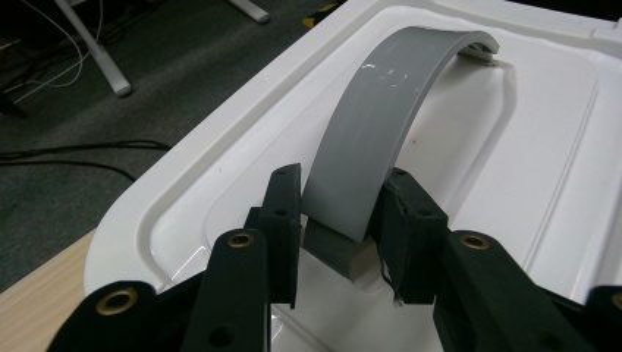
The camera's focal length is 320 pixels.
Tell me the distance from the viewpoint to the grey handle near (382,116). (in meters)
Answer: The range from the camera to the grey handle near (382,116) is 0.10 m.
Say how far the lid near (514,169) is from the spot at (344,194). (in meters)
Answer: The distance from the lid near (514,169) to the spot at (344,194) is 0.13 m.
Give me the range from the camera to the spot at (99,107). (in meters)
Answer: The spot at (99,107) appears at a camera distance of 1.37 m.
